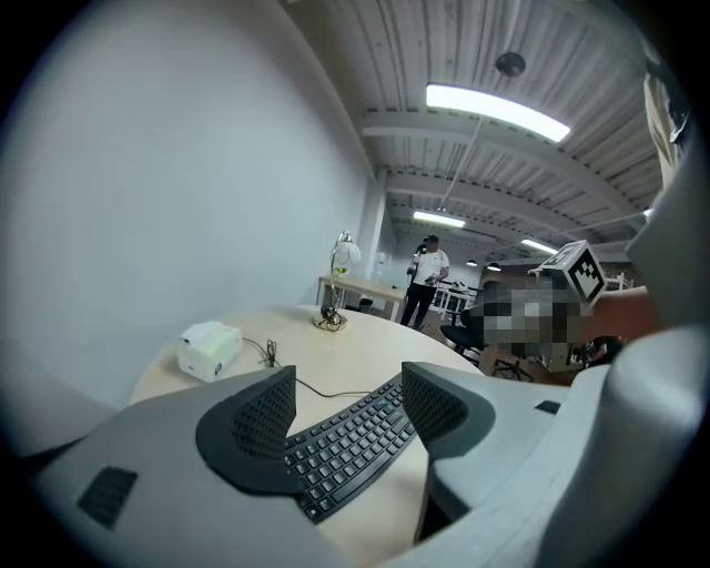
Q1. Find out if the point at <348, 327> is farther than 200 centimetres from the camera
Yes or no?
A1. No

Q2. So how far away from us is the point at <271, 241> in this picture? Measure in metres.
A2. Depth: 1.154 metres.

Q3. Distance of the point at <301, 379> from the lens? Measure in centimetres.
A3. It's 34.7 centimetres away.

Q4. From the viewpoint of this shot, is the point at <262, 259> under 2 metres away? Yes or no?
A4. Yes

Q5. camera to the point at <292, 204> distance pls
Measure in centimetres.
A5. It's roughly 124.9 centimetres from the lens.

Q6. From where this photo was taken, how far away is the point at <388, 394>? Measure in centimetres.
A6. Roughly 32.6 centimetres.

